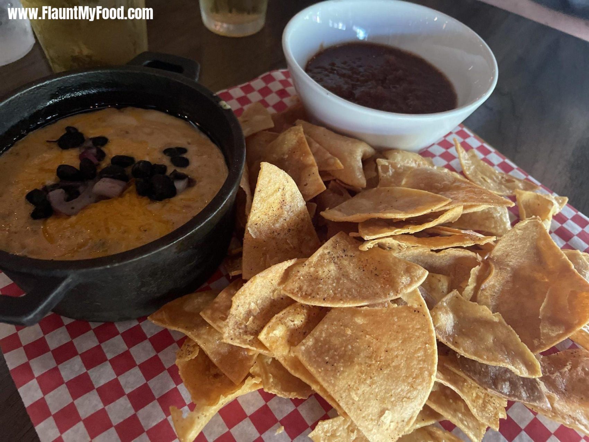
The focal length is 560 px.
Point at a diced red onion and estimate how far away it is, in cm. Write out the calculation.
Position in the image: (72, 204)
Opposite edges: (51, 203), (96, 197)
Span in pixels = √((96 - 51)² + (203 - 197)²) = 45 px
Real span ≈ 2.2 cm
Depth = focal length × real span / span in pixels = 560 × 2.2 / 45 = 27.4 cm
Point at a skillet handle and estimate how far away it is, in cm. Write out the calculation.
Position in the image: (168, 63)
Opposite edges: (133, 58), (200, 70)
Span in pixels = √((200 - 133)² + (70 - 58)²) = 68 px
Real span ≈ 3.9 cm
Depth = focal length × real span / span in pixels = 560 × 3.9 / 68 = 32.1 cm
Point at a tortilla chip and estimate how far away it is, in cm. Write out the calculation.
Position in the image: (351, 276)
Opposite edges: (286, 280), (426, 272)
Span in pixels = √((426 - 286)² + (280 - 272)²) = 140 px
Real span ≈ 6.9 cm
Depth = focal length × real span / span in pixels = 560 × 6.9 / 140 = 27.6 cm
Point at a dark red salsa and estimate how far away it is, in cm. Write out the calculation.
Position in the image: (382, 78)
Opposite edges: (309, 60), (455, 96)
Span in pixels = √((455 - 309)² + (96 - 60)²) = 150 px
Real span ≈ 9.5 cm
Depth = focal length × real span / span in pixels = 560 × 9.5 / 150 = 35.5 cm
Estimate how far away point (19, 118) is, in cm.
29.3
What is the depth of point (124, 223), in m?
0.266
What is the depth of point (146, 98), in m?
0.322
